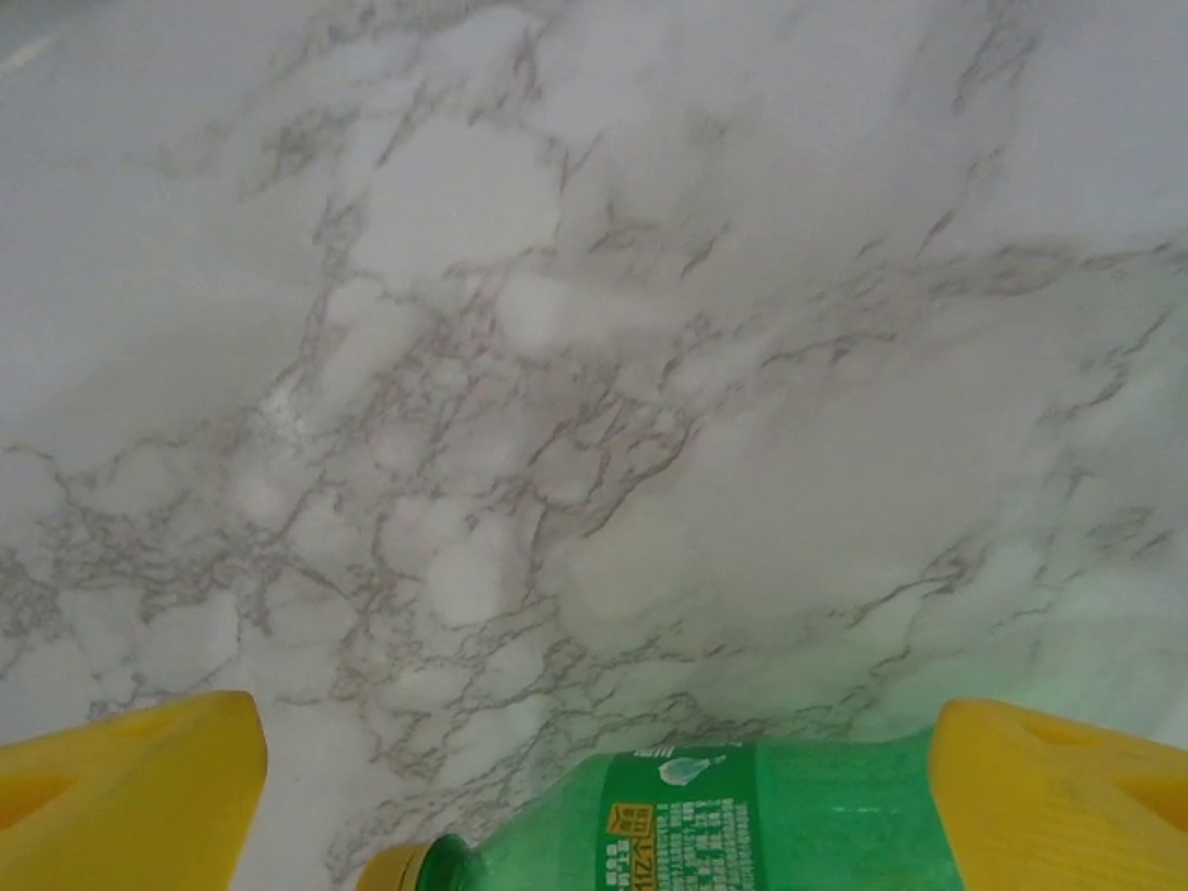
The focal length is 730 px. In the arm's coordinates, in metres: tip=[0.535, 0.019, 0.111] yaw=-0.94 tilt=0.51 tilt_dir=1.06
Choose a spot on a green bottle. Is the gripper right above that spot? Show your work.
Green bottle: at (743, 826)
Going straight down, the gripper lands at: (682, 608)
Offset right in the image ≈ 0.016 m
Offset up in the image ≈ -0.033 m
Image right, in the arm's axes = (cos(yaw), sin(yaw)) = (cos(-0.94), sin(-0.94)) = (0.590, -0.808)
Image up, in the arm's axes = (-sin(yaw), cos(yaw)) = (0.808, 0.590)
Move = offset right × image right + offset up × image up = 0.016 × (0.590, -0.808) + (-0.033) × (0.808, 0.590) = (-0.017, -0.032) m
New position = tip + move = (0.535, 0.019) + (-0.017, -0.032) = (0.518, -0.013) m
Length of the move = √((-0.017)² + (-0.032)²) = 0.036 m
Lined up (within 0.02 m)? 0.036 ≥ 0.02, so no
